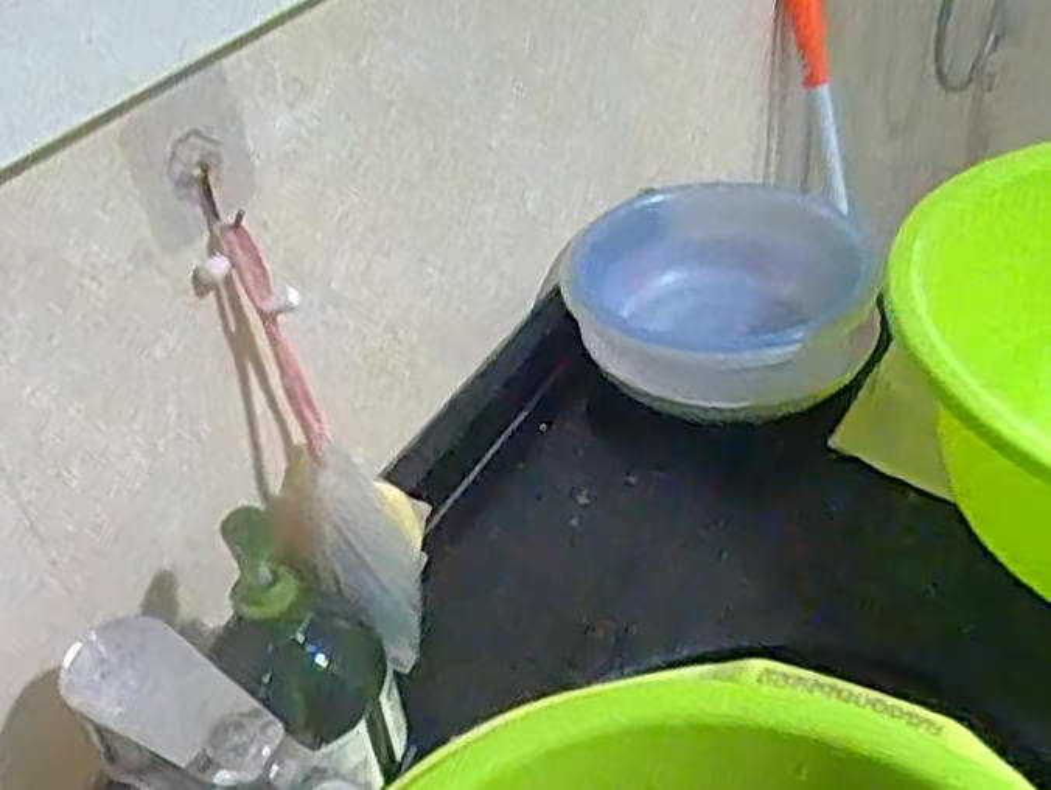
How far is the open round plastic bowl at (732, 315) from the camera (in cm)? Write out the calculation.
Edge pixels: (544, 281), (879, 281)
True size ~ 22.3 cm
Apparent size = 879 - 544 = 335 px
Focal length ~ 1090 px
Depth = focal length * true size / apparent size = 1090 * 22.3 / 335 = 72.6 cm
